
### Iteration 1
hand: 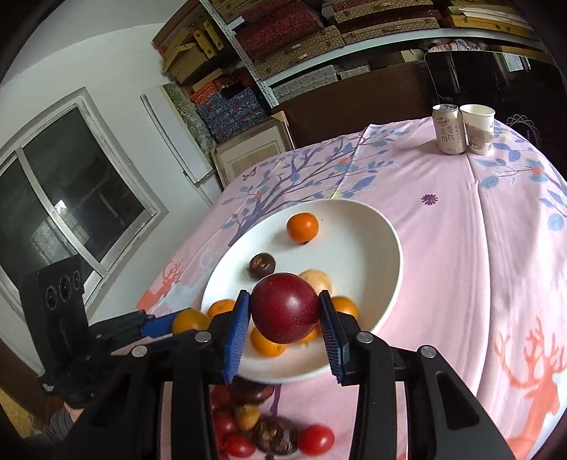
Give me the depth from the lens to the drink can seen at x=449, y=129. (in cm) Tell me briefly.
27.3 cm.
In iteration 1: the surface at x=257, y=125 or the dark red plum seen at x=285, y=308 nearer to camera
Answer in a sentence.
The dark red plum seen at x=285, y=308 is closer.

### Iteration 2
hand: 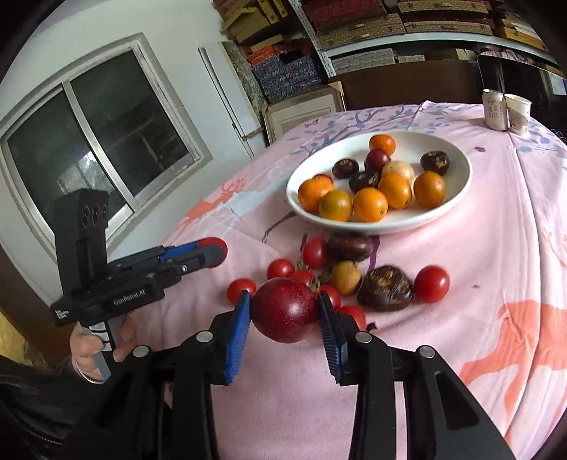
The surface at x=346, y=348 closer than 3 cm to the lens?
no
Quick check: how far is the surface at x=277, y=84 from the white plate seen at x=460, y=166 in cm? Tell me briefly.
Roughly 163.3 cm.
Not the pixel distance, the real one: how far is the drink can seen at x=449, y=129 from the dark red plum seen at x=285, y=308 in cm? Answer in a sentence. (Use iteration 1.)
I'd say 41.4 cm.
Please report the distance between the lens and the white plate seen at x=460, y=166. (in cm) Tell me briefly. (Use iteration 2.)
19.5 cm from the camera.
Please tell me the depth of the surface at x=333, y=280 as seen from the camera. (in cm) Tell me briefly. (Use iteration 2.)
17.8 cm or so.
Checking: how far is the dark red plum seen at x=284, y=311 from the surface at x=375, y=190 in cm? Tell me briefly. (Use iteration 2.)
Approximately 16.2 cm.
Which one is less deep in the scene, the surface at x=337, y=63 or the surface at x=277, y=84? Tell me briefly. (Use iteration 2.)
The surface at x=337, y=63, it seems.
